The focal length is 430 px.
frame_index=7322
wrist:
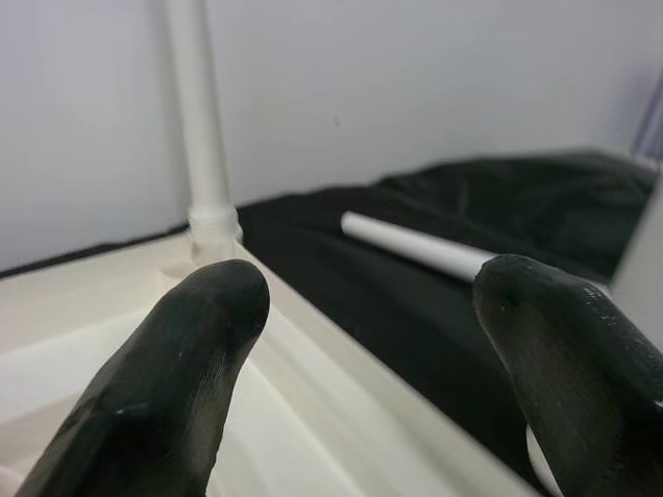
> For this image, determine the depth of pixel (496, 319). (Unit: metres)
0.092 metres
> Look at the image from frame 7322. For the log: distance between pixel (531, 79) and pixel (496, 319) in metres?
0.907 metres
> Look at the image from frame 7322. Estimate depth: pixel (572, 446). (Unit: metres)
0.066 metres
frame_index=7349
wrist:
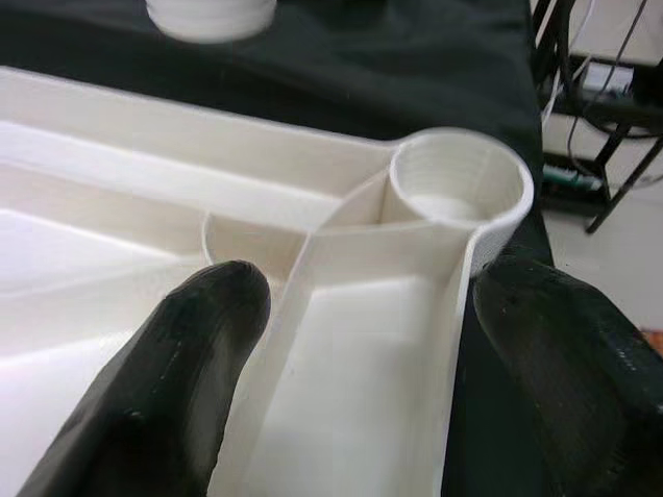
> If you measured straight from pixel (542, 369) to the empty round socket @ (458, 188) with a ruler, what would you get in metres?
0.147 metres
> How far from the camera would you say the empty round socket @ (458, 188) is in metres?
0.210 metres
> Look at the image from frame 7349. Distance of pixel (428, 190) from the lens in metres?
0.214 metres
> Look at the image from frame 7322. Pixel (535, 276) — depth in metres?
0.082 metres
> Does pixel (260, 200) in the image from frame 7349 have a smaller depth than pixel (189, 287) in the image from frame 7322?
no
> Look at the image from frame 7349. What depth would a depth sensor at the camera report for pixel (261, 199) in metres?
0.223 metres
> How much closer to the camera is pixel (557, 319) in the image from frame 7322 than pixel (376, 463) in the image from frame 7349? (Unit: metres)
0.071 metres
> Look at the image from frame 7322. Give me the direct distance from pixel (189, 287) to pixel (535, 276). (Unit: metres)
0.067 metres
